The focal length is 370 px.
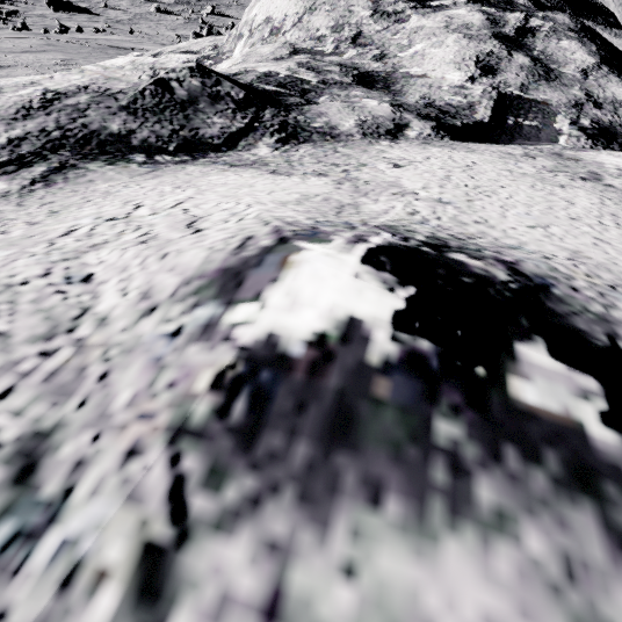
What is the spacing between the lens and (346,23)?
3.95 metres

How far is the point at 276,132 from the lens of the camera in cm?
212

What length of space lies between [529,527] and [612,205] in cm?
150

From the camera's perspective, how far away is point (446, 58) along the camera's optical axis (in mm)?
3217

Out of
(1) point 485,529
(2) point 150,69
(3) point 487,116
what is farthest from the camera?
(3) point 487,116

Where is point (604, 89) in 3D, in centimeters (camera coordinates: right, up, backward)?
(249, 188, -305)

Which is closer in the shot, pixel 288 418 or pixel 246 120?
pixel 288 418

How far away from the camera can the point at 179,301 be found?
2.16 ft

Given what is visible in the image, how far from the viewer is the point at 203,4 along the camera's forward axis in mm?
52656

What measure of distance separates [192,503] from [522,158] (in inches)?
84.9

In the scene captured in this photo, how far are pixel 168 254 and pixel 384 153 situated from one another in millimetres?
1405

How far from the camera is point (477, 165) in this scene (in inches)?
67.3

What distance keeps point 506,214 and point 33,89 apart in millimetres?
2466

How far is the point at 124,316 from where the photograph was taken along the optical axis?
672 millimetres

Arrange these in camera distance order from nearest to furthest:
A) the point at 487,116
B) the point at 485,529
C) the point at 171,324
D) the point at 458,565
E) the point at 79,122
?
1. the point at 458,565
2. the point at 485,529
3. the point at 171,324
4. the point at 79,122
5. the point at 487,116

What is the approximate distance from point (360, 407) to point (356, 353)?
0.08 m

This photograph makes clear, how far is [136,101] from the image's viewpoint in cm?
209

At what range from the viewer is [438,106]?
283 centimetres

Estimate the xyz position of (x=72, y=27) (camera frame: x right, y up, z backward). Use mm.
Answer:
(-17543, 20968, -28484)

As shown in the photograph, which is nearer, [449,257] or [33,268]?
[449,257]

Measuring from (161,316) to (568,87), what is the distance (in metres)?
3.87

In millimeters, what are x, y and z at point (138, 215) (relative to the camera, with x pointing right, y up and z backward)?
(-511, 286, -1137)
